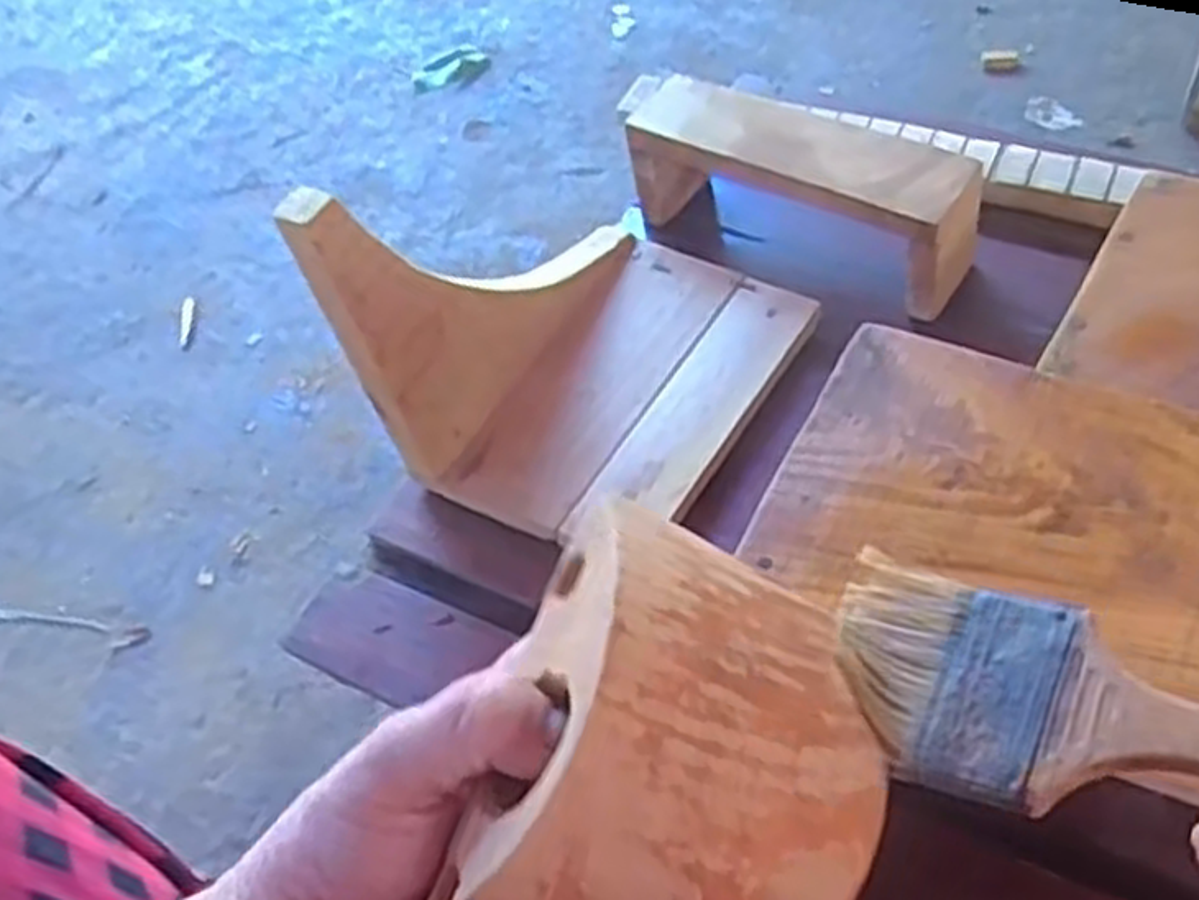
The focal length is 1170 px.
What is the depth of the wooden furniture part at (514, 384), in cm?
58.9
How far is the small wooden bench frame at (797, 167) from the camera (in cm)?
70.9
